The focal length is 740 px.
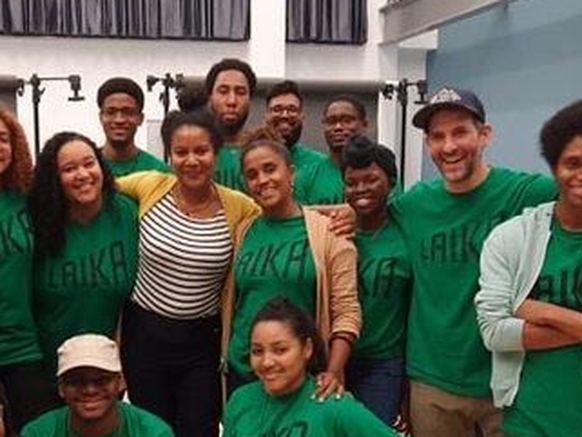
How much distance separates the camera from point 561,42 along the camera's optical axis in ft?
20.5

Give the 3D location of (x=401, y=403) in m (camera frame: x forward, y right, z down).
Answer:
(2.18, 0.31, 0.55)

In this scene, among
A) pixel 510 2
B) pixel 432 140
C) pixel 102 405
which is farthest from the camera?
pixel 510 2

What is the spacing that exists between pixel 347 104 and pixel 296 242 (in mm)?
1067

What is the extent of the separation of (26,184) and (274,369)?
840 millimetres

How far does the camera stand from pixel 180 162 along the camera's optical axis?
2.01 m

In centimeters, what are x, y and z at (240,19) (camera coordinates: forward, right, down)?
(715, -52, -184)

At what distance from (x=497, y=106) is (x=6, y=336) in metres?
5.94

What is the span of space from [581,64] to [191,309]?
16.0 ft

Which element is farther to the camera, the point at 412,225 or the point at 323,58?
the point at 323,58

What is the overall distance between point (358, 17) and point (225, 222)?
19.4ft

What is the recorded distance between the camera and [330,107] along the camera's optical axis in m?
2.96

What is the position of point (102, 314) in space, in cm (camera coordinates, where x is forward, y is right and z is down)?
(199, -53, 27)

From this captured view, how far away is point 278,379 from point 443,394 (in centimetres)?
51

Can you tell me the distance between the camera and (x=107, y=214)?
2.03 m

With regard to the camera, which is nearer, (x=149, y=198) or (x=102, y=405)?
(x=102, y=405)

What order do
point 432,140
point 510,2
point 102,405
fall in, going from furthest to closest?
point 510,2
point 432,140
point 102,405

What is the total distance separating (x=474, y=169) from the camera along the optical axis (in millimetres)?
2001

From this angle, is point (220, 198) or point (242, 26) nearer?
point (220, 198)

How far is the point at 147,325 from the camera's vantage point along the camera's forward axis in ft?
6.72

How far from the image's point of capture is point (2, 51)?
6.63m

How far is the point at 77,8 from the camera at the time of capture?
673 cm

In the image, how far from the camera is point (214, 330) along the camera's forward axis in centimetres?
213
